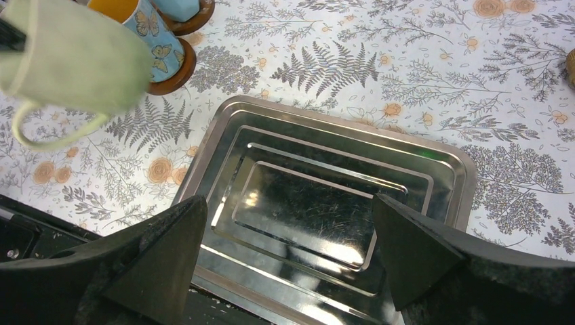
Measured from the fingertips, the blue butterfly cup located at (154, 37) is 37.1 cm away.
The distance separating the rectangular steel tray located at (441, 169) from the fingertips is 26.9 cm.
